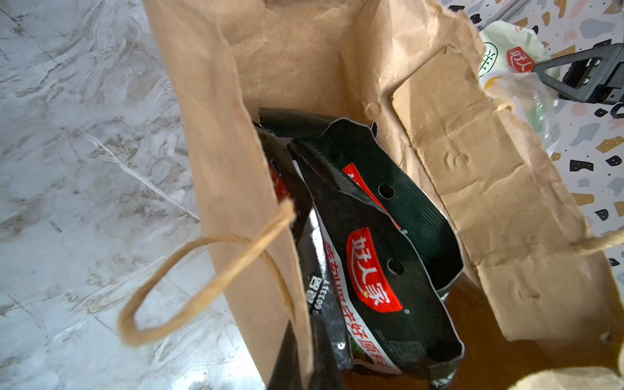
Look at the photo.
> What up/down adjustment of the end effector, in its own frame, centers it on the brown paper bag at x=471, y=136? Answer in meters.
The gripper should go 0.059 m up.
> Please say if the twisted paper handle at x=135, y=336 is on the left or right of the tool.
It's left for the twisted paper handle at x=135, y=336.
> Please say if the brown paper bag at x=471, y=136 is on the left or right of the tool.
It's right for the brown paper bag at x=471, y=136.
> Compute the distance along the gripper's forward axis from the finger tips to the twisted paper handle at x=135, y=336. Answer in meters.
Approx. 0.099 m.
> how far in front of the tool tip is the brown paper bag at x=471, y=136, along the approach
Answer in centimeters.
It's 9.0 cm.
